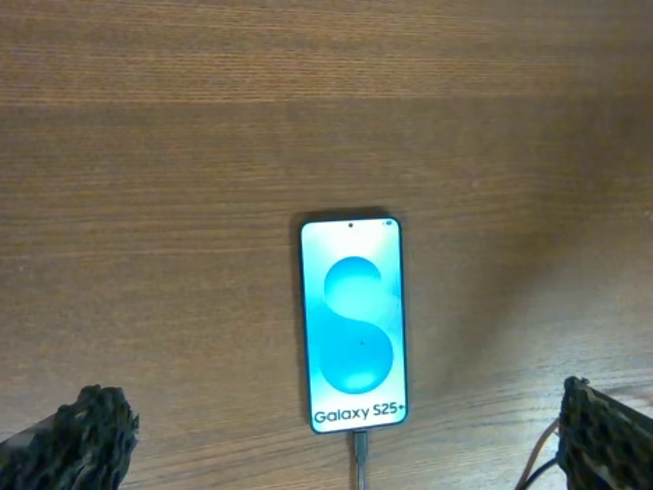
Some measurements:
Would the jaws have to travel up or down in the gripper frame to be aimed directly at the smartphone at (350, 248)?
Down.
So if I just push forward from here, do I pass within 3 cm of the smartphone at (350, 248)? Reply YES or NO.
NO.
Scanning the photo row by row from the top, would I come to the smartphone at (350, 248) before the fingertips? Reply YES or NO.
YES.
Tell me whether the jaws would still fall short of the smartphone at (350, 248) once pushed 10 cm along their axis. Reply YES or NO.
YES.
